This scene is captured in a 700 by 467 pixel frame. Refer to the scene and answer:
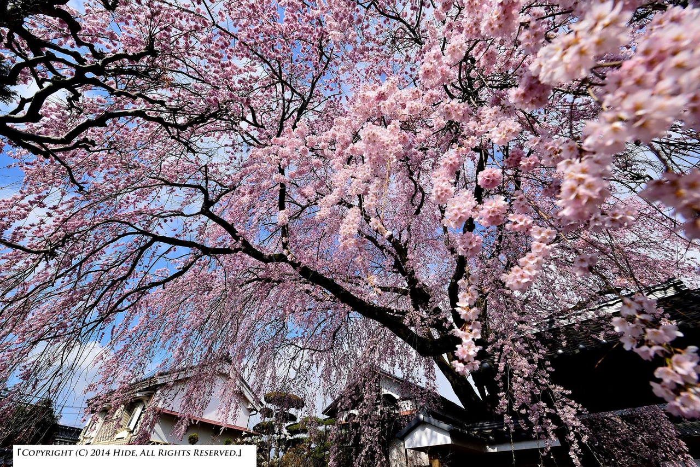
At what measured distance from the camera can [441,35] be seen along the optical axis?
389 cm

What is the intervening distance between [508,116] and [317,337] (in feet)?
21.3

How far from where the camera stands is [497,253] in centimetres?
555

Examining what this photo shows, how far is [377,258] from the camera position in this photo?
730 cm

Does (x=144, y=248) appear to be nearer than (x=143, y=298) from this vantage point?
Yes

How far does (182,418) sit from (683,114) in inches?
319

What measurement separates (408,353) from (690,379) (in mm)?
6304

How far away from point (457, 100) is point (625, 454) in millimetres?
8282

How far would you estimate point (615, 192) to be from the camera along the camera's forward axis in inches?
147

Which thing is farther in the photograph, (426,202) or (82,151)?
(426,202)

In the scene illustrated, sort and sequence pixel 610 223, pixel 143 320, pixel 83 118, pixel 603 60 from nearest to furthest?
pixel 610 223 < pixel 603 60 < pixel 83 118 < pixel 143 320

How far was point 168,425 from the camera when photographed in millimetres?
11602

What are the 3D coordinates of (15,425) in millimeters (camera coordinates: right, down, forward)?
(-3559, 2042, 3213)

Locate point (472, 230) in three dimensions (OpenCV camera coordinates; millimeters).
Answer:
(2173, -53, 5375)

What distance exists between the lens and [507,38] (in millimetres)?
2096

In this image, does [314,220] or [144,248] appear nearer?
[144,248]

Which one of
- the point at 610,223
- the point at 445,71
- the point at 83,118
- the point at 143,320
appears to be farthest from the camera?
the point at 143,320

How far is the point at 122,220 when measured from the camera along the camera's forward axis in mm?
4293

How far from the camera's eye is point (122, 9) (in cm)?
387

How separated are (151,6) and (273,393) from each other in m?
7.59

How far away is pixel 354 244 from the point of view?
2.85 m

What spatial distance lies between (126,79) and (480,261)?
593 cm

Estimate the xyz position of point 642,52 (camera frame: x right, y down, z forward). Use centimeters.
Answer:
(93, -57, 96)
